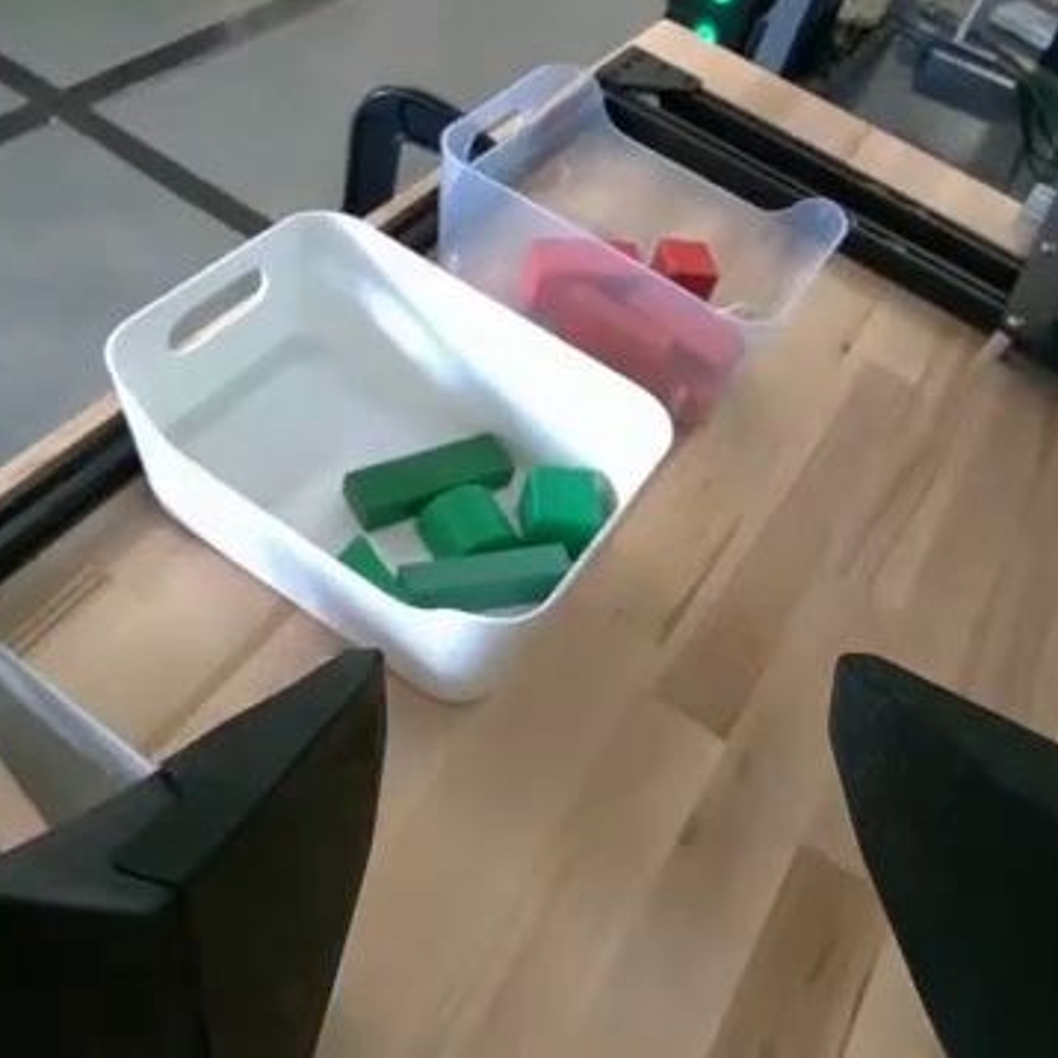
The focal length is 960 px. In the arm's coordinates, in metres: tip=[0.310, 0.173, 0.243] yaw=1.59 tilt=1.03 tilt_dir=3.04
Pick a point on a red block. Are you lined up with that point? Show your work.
Red block: pixel (568, 261)
Going straight down, the gripper lands: below the image
Error right in the image ≈ 0.043 m
Error up in the image ≈ 0.349 m
Image right, in the arm's axes = (cos(yaw), sin(yaw)) = (cos(1.59), sin(1.59)) = (-0.019, 1.000)
Image up, in the arm's axes = (-sin(yaw), cos(yaw)) = (-1.000, -0.019)
Move = error right × image right + error up × image up = 0.043 × (-0.019, 1.000) + 0.349 × (-1.000, -0.019) = (-0.350, 0.036) m
New position = tip + move = (0.310, 0.173) + (-0.350, 0.036) = (-0.040, 0.209) m
Distance to move = √((-0.350)² + 0.036²) = 0.352 m
Lined up (within 0.02 m)? 0.352 ≥ 0.02, so no
